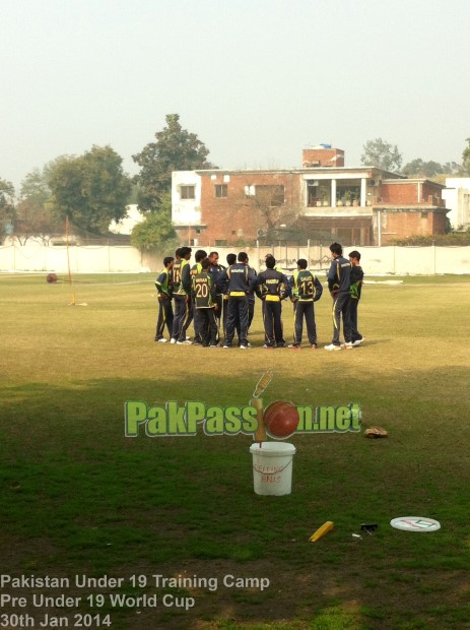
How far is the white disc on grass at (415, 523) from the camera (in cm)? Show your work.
Opposite edges: (389, 522), (440, 526)
Physical size ≈ 39.5 cm
Apparent size = √((440 - 389)² + (526 - 522)²) = 51 px
Focal length ≈ 1040 px
Depth = focal length × physical size / apparent size = 1040 × 39.5 / 51 = 805.5 cm
